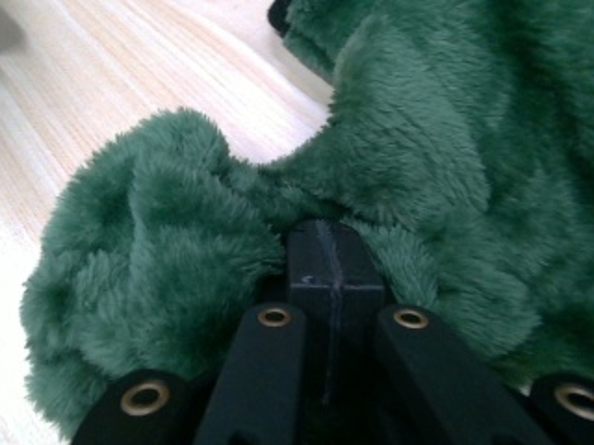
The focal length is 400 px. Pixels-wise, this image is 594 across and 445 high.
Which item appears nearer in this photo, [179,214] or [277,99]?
[179,214]

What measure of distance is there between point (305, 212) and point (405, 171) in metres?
0.03

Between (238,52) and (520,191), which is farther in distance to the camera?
(238,52)

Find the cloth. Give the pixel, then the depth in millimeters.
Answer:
[487, 139], 96 millimeters

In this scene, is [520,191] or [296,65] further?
[296,65]

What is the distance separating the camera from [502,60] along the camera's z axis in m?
0.10

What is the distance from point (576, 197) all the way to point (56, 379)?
125mm

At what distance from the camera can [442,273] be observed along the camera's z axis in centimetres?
8.6

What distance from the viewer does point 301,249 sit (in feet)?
0.28

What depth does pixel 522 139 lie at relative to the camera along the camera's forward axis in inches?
3.74

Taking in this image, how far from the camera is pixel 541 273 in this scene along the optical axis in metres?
0.09

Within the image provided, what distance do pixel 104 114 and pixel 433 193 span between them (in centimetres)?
11.8

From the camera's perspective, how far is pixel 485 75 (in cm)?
10.0

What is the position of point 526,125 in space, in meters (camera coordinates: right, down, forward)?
(0.053, -0.023, 0.095)

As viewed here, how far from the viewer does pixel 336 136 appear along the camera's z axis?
0.318ft

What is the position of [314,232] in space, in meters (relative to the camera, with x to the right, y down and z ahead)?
(0.004, 0.002, 0.091)

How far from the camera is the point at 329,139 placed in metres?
0.10

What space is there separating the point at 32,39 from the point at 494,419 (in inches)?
7.90
